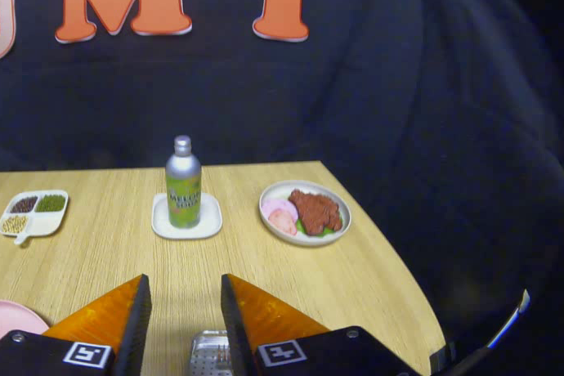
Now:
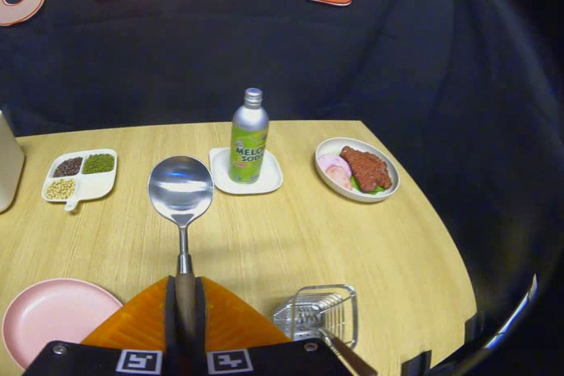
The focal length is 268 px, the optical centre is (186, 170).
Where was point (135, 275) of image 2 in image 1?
[68, 304]
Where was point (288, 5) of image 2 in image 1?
[240, 44]
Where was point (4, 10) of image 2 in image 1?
out of view
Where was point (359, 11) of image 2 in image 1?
[317, 44]
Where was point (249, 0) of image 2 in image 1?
[201, 41]
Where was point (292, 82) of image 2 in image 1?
[244, 126]
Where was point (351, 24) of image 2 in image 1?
[308, 60]
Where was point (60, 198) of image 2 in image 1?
[12, 232]
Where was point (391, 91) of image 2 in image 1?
[353, 128]
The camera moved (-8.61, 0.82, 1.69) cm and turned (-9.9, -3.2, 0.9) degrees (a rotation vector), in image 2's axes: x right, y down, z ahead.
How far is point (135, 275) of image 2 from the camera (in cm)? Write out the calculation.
Same point in image 1: (68, 304)
Lens distortion: too large to triangulate
Estimated depth ≈ 36.6 cm
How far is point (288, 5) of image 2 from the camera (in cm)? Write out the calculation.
Same point in image 1: (240, 44)
Lens distortion: too large to triangulate
Estimated depth ≈ 47.0 cm
